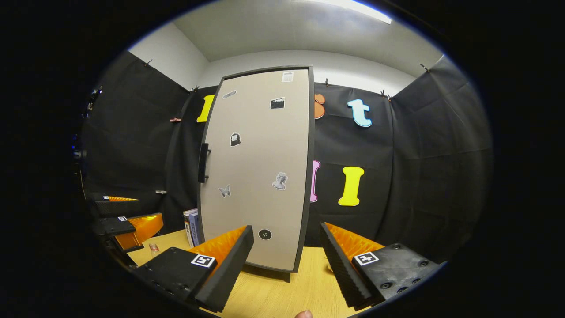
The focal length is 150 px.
Prompt: Give me the depth of the cabinet door at x=256, y=168. Use millimeters. Return JSON.
Response: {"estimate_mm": 372}

Prompt: Give me the depth of the handle at x=203, y=162. Use millimeters. Return JSON.
Response: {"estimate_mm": 384}

Prompt: Give me the depth of the spot at x=385, y=108. Use millimeters. Return JSON.
Response: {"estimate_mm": 825}

